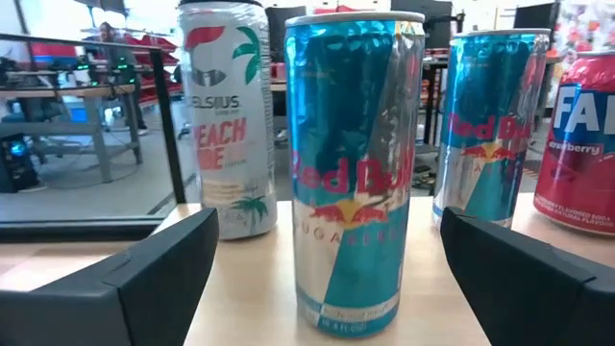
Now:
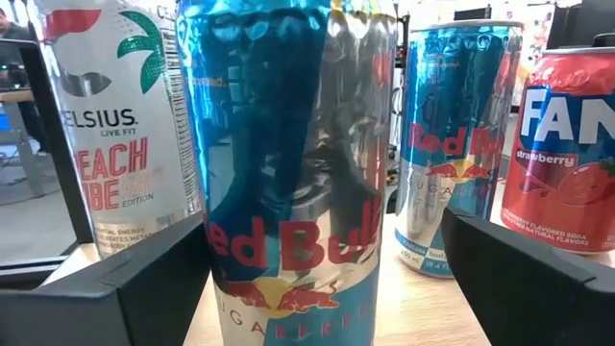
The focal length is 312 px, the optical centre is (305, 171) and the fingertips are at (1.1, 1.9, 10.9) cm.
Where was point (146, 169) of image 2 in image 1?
[243, 140]
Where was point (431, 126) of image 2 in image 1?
[467, 115]
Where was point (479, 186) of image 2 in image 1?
[506, 167]
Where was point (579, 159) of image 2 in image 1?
[605, 147]
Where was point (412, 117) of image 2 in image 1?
[451, 108]
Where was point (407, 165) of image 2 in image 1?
[446, 148]
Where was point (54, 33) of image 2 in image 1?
[193, 43]
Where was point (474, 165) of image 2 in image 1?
[501, 148]
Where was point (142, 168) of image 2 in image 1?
[241, 139]
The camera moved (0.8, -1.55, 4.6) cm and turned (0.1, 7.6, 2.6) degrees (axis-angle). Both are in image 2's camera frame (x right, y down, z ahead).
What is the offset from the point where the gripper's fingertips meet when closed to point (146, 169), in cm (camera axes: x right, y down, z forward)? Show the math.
In image 1: (243, 140)
Lens distortion: small
Without the rotation = (243, 140) rotated by (-0.1, -7.6, -2.6) degrees = (197, 143)
Parallax in x = 197 - 146 = 51 px
Pixels from centre = 197 - 305 = -108 px
Depth = (focal length × move right - pixels from centre × move ahead) / parallax = (312 × 0.8 - (-108) × 4.6) / 51 = (249.6 - (-496.8)) / 51 = 746.4 / 51 = 14.6 cm
Right of the camera = (x - centre x) × depth / focal length = (146 - 305) × 14.6 / 312 = -7.4 cm
Down from the camera = (y - centre y) × depth / focal length = (169 - 171) × 14.6 / 312 = -0.1 cm
From the fingertips = (right, down, depth) - fingertips = (-7.4, -0.1, 14.6) - (1.1, 1.9, 10.9) = (-8.5, -2.0, 3.7) cm
If I closed now, would that point be between the fingertips? no
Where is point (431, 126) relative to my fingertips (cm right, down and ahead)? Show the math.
In image 1: (467, 115)
Lens distortion: small
Without the rotation = (467, 115) rotated by (-0.1, -7.6, -2.6) degrees = (415, 113)
Parallax in x = 415 - 431 = -16 px
Pixels from centre = 415 - 305 = 110 px
Depth = (focal length × move right - pixels from centre × move ahead) / parallax = (312 × 0.8 - 110 × 4.6) / (-16) = (249.6 - 506) / (-16) = -256.4 / (-16) = 16.0 cm
Right of the camera = (x - centre x) × depth / focal length = (431 - 305) × 16.0 / 312 = 6.5 cm
Down from the camera = (y - centre y) × depth / focal length = (126 - 171) × 16.0 / 312 = -2.3 cm
From the fingertips = (right, down, depth) - fingertips = (6.5, -2.3, 16.0) - (1.1, 1.9, 10.9) = (5.4, -4.2, 5.1) cm
If I closed now, would that point be between the fingertips? no
